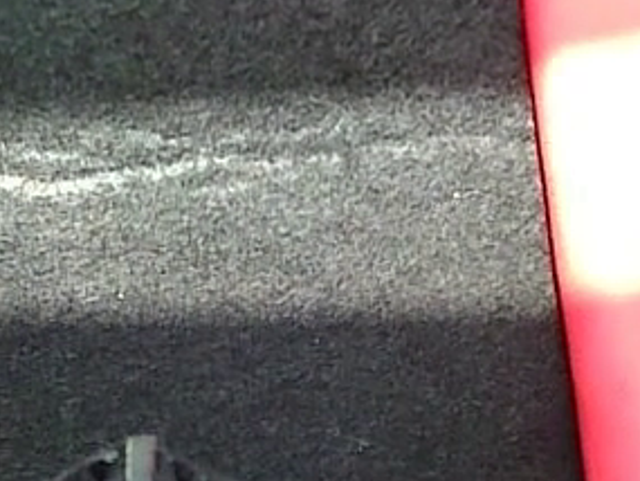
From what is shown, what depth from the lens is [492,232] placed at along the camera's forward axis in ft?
0.666

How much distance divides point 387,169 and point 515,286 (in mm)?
36

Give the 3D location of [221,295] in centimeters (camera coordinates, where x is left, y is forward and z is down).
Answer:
(1.9, 20.0, 1.1)

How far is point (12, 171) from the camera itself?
0.189 m

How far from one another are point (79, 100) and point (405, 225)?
0.066 meters

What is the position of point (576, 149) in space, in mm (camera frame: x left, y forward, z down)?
(-47, 195, -16)

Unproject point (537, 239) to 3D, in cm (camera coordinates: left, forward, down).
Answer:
(-4.2, 20.5, 0.0)

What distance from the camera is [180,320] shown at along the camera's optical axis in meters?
0.200

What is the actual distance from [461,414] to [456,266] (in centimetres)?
3.2

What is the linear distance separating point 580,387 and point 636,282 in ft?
0.081

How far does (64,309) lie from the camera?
196 mm

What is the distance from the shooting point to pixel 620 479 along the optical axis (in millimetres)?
211

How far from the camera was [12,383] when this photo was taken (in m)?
0.199

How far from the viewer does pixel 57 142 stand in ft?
0.618

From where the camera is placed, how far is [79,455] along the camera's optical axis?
20.5cm

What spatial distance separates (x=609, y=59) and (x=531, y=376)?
0.064 m

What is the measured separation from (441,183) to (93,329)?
0.073 metres

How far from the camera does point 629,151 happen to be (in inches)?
7.69
